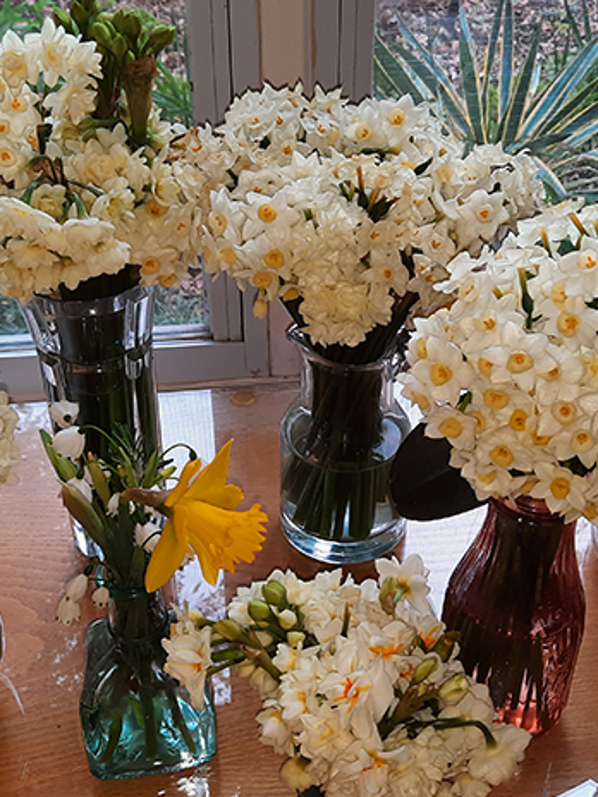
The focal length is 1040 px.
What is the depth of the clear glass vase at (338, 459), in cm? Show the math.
Opposite edges: (290, 328), (371, 560)
Physical span ≈ 22.4 cm
Span in pixels = √((371 - 290)² + (560 - 328)²) = 246 px
Depth = focal length × physical span / span in pixels = 1040 × 22.4 / 246 = 94.7 cm
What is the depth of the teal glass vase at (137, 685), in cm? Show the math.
Opposite edges: (138, 592), (138, 777)
Physical span ≈ 14.3 cm
Span in pixels = 777 - 592 = 185 px
Depth = focal length × physical span / span in pixels = 1040 × 14.3 / 185 = 80.4 cm
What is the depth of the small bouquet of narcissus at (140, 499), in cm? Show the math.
Opposite edges: (69, 512), (266, 513)
Physical span ≈ 13.2 cm
Span in pixels = √((266 - 69)² + (513 - 512)²) = 197 px
Depth = focal length × physical span / span in pixels = 1040 × 13.2 / 197 = 69.7 cm
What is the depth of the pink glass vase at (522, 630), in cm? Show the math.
Opposite edges: (554, 514), (504, 720)
Physical span ≈ 16.6 cm
Span in pixels = √((554 - 504)² + (720 - 514)²) = 212 px
Depth = focal length × physical span / span in pixels = 1040 × 16.6 / 212 = 81.4 cm
